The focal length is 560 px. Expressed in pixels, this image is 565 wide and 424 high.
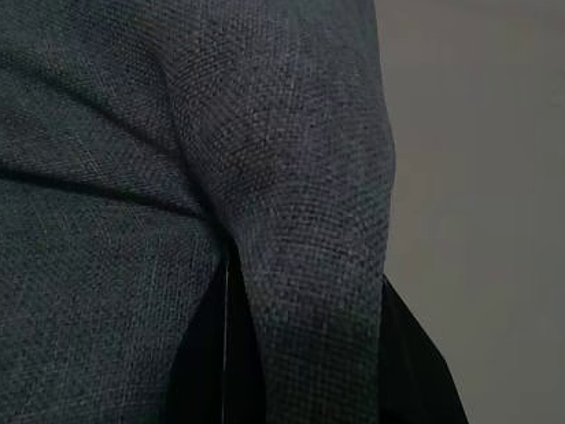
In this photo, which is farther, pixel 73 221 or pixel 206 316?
pixel 73 221

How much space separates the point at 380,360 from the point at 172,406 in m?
0.025

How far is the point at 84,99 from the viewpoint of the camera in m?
0.103

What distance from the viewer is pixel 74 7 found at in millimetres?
104

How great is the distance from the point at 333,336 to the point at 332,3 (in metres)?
0.066

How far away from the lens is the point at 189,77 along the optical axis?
3.62 inches

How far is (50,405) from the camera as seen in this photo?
0.268ft

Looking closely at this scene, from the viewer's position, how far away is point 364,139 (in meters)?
0.081

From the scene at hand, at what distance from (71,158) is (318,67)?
0.049 metres

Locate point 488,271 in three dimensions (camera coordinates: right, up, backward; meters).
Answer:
(0.173, -0.049, -0.487)

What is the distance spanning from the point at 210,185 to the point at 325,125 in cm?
2.3

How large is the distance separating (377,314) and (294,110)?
31 millimetres

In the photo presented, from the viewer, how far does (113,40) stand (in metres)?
0.101

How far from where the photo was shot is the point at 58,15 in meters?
0.105

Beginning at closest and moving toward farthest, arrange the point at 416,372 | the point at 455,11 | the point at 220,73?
the point at 416,372, the point at 220,73, the point at 455,11

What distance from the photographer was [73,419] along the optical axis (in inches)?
3.19

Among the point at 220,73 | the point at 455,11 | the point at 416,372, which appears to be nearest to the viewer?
the point at 416,372

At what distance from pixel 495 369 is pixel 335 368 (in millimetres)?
394

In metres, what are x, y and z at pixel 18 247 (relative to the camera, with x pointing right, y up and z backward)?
(-0.046, -0.006, -0.095)

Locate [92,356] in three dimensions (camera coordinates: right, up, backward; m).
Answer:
(-0.029, -0.022, -0.086)

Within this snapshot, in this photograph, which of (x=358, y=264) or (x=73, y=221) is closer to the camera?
(x=358, y=264)

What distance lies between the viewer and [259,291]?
0.239ft

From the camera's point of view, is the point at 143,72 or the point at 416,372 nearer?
the point at 416,372
